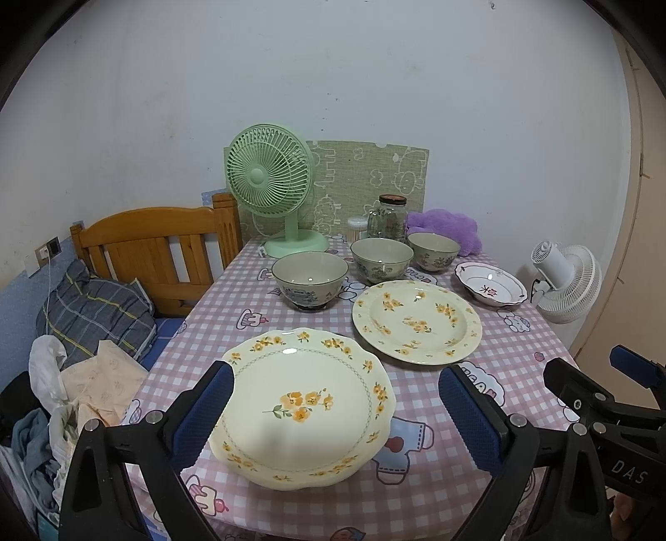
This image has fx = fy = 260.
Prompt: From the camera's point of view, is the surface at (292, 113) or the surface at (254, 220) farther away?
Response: surface at (254, 220)

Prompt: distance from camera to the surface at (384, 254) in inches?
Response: 21.1

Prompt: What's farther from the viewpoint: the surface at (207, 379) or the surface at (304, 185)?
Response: surface at (304, 185)

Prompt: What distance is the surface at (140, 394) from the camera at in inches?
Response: 10.0

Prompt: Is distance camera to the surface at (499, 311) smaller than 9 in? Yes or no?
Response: no

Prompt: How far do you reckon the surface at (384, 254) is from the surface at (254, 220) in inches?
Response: 17.0

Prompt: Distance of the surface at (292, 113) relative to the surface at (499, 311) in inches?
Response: 27.6

